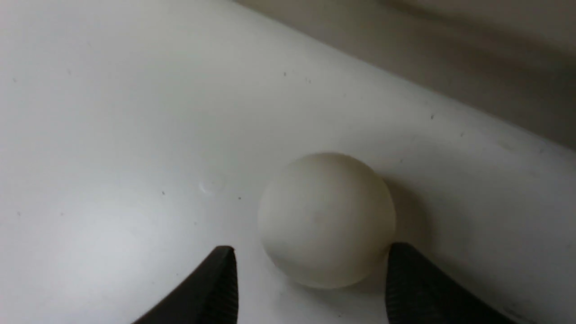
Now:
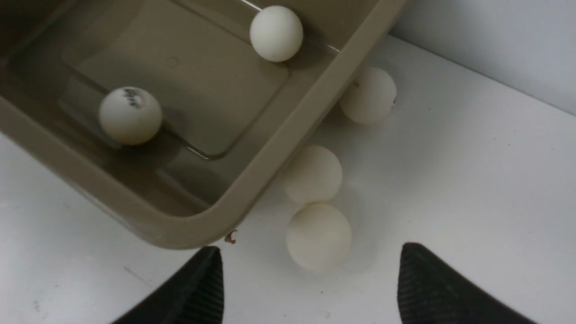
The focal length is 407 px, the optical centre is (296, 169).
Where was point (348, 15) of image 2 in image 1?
out of view
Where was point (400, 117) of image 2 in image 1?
out of view
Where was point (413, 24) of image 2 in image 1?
out of view
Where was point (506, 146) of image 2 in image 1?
out of view
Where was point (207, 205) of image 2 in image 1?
out of view
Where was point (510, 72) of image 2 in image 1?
out of view
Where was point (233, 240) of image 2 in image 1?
out of view
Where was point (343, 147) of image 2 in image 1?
out of view
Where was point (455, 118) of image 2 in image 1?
out of view
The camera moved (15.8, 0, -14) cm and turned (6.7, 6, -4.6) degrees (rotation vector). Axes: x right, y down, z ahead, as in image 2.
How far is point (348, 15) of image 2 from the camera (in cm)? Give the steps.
Match in image 1: out of view, so can't triangulate
Depth ≈ 30.4 cm
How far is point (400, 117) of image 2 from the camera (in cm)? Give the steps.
Match in image 1: out of view, so can't triangulate
Depth ≈ 31.0 cm
